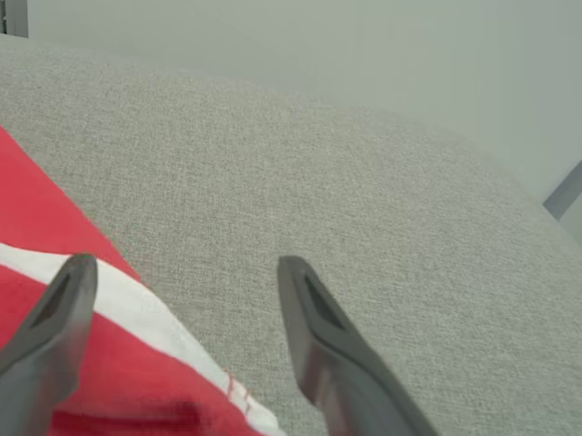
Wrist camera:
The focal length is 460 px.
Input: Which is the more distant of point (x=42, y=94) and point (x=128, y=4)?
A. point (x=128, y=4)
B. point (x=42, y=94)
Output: A
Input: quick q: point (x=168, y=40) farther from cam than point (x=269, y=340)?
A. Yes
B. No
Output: A
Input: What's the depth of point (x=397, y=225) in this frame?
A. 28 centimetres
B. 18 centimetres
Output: A
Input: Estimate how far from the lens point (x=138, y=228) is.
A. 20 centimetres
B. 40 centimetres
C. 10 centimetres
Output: A
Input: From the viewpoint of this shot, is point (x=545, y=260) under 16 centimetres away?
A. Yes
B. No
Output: B
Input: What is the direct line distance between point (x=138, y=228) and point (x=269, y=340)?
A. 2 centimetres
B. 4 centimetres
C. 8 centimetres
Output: C
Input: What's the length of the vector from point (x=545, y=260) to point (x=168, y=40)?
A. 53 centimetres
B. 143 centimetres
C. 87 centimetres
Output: A
